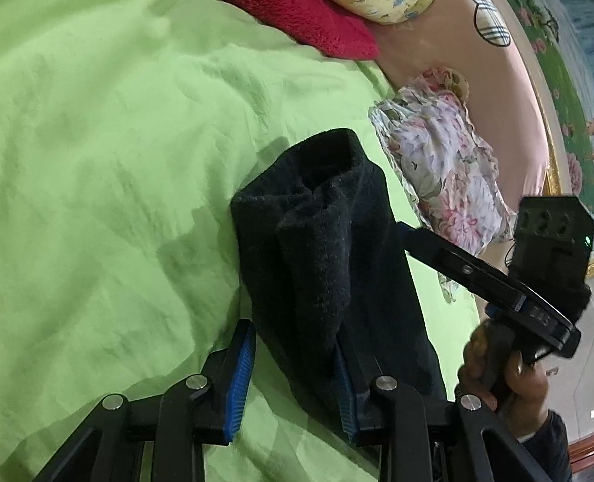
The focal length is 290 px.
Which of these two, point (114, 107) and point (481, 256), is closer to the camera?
point (114, 107)

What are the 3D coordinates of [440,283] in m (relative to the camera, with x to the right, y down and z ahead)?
(0.314, 0.089, 0.563)

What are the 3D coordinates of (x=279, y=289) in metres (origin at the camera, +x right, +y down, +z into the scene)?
(-0.007, 0.019, 0.112)

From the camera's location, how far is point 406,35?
460 millimetres

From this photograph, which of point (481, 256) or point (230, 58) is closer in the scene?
point (230, 58)

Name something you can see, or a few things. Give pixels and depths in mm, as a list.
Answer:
- black pants (325, 263): 100 mm
- floral pillow (445, 175): 490 mm
- green bed sheet (65, 152): 61 mm

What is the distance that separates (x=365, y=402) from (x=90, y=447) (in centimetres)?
7.7

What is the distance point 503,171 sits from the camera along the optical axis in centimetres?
53.0

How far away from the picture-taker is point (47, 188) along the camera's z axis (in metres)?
0.055

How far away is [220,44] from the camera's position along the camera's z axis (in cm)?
14.2

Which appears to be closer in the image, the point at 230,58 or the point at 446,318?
the point at 230,58

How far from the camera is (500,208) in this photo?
554 mm

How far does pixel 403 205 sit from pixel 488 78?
0.380m

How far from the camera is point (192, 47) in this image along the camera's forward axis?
12.4 centimetres

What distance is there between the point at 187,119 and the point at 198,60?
0.048m

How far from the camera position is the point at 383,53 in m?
0.497

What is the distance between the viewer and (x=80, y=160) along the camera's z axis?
0.065m

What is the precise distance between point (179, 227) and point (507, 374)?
0.229m
